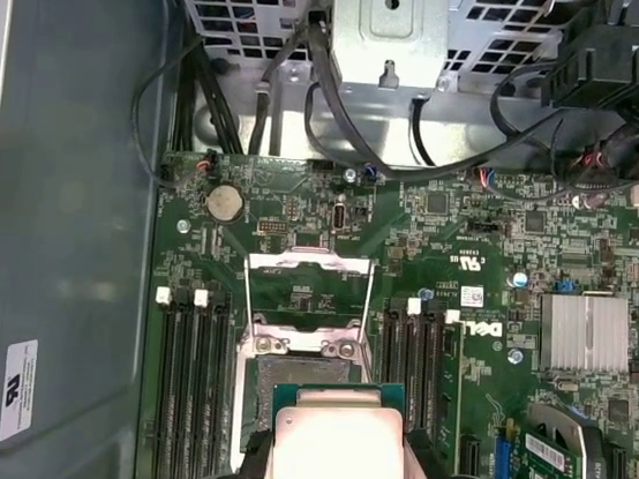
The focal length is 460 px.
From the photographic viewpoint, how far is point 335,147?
0.285 meters

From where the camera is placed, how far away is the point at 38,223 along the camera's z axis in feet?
0.490

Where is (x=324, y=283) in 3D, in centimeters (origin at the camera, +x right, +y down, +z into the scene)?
(0.3, 2.5, 26.2)

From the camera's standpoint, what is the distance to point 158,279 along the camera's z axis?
0.259 meters

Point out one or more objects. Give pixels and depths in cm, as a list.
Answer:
- socket [305, 374]: 25.1 cm
- motherboard [464, 242]: 26.7 cm
- small finned silver block [581, 334]: 25.0 cm

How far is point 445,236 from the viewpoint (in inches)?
10.54

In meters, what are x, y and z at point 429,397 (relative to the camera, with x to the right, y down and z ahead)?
(0.061, 0.088, 0.252)

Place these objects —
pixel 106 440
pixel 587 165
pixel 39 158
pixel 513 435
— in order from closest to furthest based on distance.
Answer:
pixel 39 158 < pixel 106 440 < pixel 513 435 < pixel 587 165

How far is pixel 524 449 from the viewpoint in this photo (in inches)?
8.98

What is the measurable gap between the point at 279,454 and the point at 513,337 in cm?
17.1

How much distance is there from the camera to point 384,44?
0.634 ft

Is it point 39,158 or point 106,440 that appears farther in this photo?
point 106,440

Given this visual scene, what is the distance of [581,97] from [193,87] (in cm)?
21.6

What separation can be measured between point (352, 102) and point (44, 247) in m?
0.200

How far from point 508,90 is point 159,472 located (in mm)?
309

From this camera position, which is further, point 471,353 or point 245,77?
point 245,77

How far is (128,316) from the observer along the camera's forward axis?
23.6 cm

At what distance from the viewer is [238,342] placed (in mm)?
255
